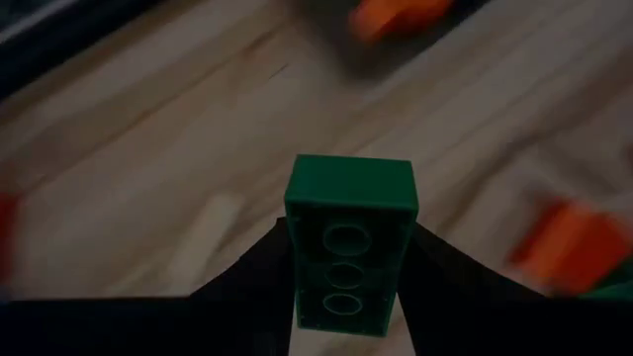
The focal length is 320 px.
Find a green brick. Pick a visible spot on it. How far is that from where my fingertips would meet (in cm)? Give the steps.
Where the fingertips would meet: at (348, 236), depth ≈ 11.0 cm
Green brick: at (350, 193), depth ≈ 7.7 cm
Forward = object depth - fingertip depth = 7.7 - 11.0 = -3.3 cm
Right of the fingertips ≈ -0.2 cm
Down from the fingertips ≈ -1.6 cm
Straight-line distance = √(forward² + right² + down²) = √((-3.3)² + (-0.2)² + (-1.6)²) = 3.7 cm
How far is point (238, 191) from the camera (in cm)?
24.4
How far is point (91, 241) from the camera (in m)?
0.233
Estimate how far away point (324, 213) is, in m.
0.077
